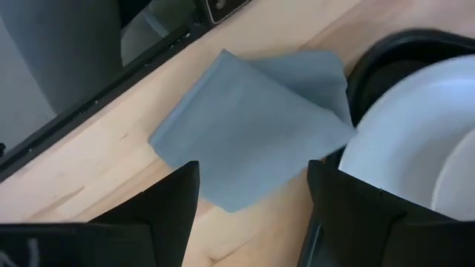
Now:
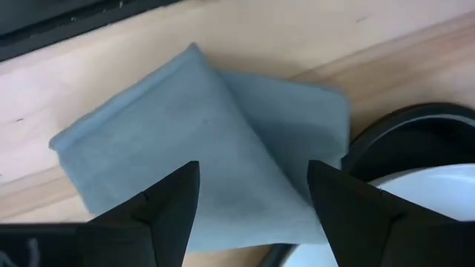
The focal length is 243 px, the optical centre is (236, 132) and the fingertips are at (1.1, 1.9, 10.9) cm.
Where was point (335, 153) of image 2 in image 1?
[340, 86]
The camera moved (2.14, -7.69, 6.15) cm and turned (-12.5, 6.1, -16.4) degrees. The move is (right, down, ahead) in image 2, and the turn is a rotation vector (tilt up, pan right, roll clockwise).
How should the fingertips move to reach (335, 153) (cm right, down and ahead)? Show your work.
Same point in image 1: (340, 86)
Lens distortion: small
Without the rotation = (340, 86) rotated by (12.5, -6.1, 16.4) degrees = (332, 61)
Disparity in y = 61 - 153 = -92 px
Pixels from centre = 61 - 132 = -71 px
Depth = (focal length * move down - pixels from centre * move ahead) / disparity = (243 * (-7.69) - (-71) * 6.15) / (-92) = (-1868.67 - (-436.65)) / (-92) = -1432.02 / (-92) = 15.6 cm
Right of the camera = (x - centre x) * depth / focal length = (335 - 236) * 15.6 / 243 = 6.4 cm
Down from the camera = (y - centre y) * depth / focal length = (153 - 132) * 15.6 / 243 = 1.3 cm
From the fingertips = (right, down, depth) - fingertips = (6.4, 1.3, 15.6) - (1.1, 1.9, 10.9) = (5.3, -0.6, 4.7) cm
Between the fingers? no
